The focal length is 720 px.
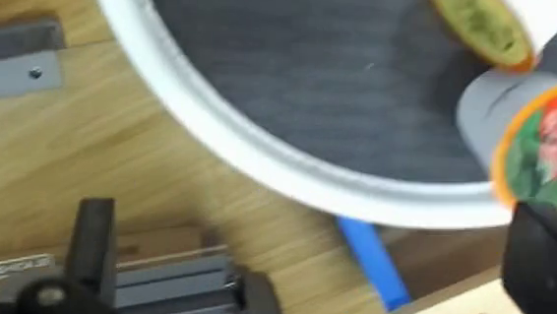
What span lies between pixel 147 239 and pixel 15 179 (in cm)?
10.0

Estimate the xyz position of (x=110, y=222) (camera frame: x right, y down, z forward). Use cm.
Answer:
(-3.5, 1.4, 14.6)

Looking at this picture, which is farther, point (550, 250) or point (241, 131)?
point (241, 131)

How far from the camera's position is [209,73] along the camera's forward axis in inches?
11.09

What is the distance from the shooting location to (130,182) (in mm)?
471

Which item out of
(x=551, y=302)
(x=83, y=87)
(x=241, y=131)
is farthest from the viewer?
(x=83, y=87)

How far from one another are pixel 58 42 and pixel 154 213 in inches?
5.57

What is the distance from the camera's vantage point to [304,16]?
0.28 m

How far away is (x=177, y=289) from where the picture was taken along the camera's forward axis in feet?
1.32

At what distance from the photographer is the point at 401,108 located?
30.5 cm

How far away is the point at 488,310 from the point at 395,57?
0.24 meters

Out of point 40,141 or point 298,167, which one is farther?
point 40,141

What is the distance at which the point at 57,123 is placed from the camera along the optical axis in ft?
1.44

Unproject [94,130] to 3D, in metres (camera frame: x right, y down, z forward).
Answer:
(-0.116, -0.017, 0.447)

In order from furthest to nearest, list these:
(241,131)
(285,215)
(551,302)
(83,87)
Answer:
(285,215), (83,87), (241,131), (551,302)

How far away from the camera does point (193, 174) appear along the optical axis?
1.554 ft

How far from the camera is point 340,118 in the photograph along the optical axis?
11.94 inches

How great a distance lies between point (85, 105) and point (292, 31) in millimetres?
202

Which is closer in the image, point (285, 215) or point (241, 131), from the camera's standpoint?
point (241, 131)

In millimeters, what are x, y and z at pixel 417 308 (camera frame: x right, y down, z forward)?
(85, 94, 469)

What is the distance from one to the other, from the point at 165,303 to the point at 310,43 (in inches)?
7.55

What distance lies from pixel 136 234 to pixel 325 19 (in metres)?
0.23

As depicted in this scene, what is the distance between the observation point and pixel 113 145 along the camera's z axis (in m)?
0.45
